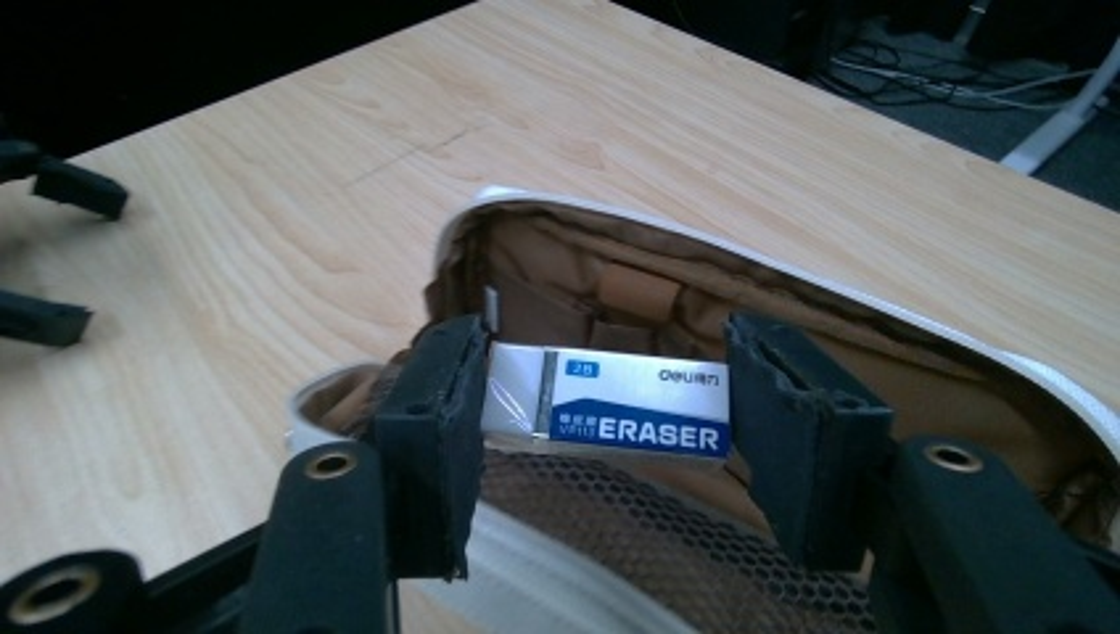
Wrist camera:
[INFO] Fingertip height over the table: 5.2 in
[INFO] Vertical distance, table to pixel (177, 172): 0.0 in
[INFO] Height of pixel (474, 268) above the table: 2.5 in
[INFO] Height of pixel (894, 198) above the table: 0.0 in
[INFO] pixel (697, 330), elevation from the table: 2.9 in
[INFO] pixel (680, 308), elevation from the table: 3.2 in
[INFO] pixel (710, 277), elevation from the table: 3.8 in
